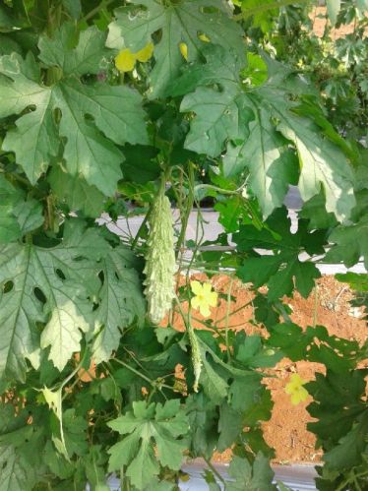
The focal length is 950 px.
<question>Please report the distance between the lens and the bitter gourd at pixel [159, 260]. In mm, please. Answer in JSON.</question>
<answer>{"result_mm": 992}</answer>
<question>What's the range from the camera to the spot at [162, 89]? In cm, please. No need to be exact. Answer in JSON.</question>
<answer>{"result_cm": 91}</answer>
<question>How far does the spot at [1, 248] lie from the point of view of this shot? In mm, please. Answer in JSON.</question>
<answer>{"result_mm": 975}</answer>
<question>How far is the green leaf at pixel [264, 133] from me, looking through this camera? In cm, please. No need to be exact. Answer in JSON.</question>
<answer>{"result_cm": 92}</answer>
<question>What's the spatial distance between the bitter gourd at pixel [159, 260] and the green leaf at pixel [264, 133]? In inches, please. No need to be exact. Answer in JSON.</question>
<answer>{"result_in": 7}</answer>
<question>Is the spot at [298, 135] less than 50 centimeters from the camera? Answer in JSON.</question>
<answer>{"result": false}</answer>
